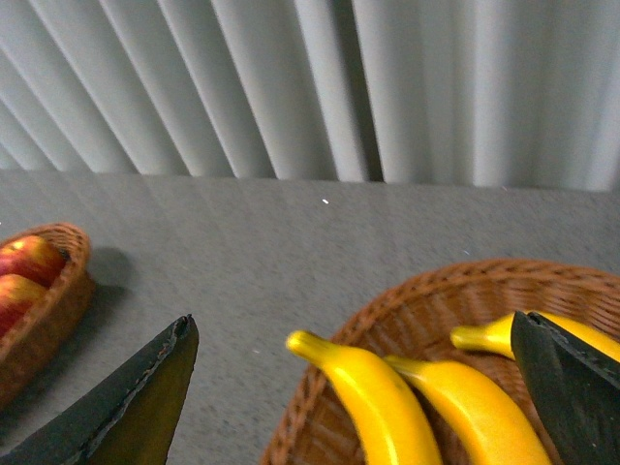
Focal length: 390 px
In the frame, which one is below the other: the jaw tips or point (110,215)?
The jaw tips.
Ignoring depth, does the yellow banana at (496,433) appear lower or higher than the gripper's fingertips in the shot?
Lower.
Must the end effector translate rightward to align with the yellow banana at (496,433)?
Yes.
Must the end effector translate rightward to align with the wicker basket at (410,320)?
Yes.
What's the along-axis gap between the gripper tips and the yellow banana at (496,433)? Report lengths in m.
0.040 m.
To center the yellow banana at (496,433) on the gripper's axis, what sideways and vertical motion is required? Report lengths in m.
0.084 m right, 0.110 m down.
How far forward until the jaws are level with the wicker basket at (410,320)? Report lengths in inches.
5.5 in.
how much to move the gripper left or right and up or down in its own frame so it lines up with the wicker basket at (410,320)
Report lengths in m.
0.065 m right, 0.126 m down.
